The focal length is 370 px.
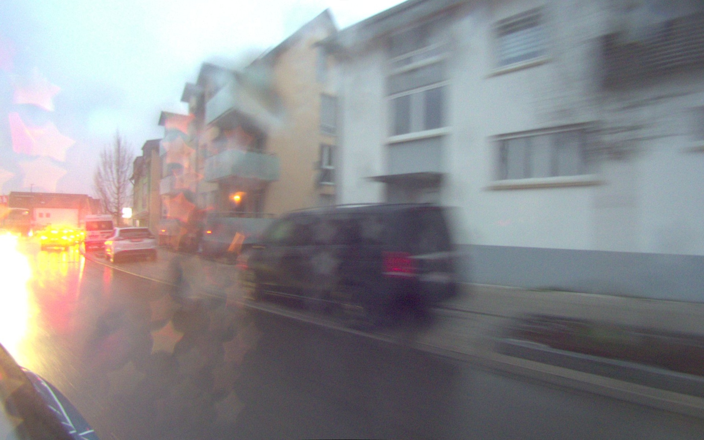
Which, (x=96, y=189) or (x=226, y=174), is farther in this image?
(x=96, y=189)

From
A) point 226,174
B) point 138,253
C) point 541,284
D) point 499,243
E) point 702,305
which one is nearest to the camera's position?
point 702,305

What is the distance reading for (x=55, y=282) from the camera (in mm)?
11179

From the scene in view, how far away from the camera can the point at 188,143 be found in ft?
78.3

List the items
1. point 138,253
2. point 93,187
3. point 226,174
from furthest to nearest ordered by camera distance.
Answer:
point 93,187, point 138,253, point 226,174

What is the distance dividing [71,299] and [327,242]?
6410 mm

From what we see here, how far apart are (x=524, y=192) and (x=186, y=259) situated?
1698 centimetres

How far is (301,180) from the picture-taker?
19.3 meters

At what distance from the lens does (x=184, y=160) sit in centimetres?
2464

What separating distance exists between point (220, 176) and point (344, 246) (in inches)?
496

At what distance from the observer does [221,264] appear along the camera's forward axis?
615 inches

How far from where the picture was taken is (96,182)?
69.8 feet

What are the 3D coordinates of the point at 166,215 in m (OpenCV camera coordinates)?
(-14.14, -0.29, 28.67)

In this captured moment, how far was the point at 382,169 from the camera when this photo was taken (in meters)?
11.2

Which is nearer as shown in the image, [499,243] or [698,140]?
[698,140]

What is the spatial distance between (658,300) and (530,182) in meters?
3.26

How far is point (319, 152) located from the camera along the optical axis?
20.3 meters

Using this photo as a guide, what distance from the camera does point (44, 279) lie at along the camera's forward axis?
39.6 ft

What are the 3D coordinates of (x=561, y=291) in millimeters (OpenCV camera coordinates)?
(4656, 1541, 7935)

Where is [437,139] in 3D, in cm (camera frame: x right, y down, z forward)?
(251, -214, 1012)

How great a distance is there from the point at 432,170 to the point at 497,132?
75.8 inches

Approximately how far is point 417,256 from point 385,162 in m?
6.45

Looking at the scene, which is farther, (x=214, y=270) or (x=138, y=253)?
(x=138, y=253)
